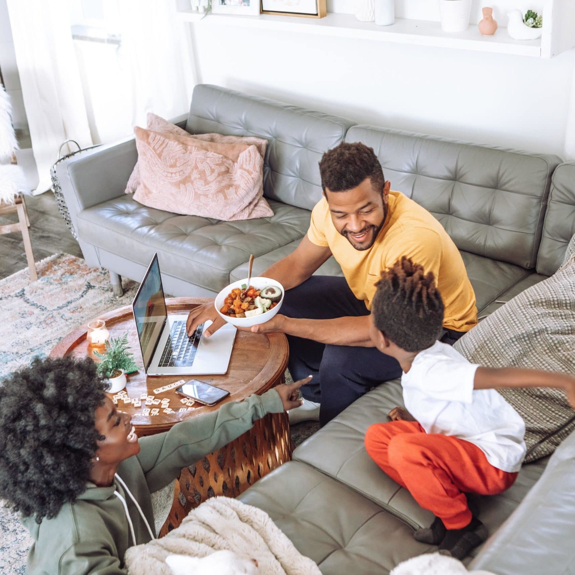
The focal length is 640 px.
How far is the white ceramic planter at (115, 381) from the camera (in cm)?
193.8
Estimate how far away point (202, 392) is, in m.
1.896
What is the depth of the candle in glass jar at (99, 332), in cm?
211.9
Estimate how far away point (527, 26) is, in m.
2.430
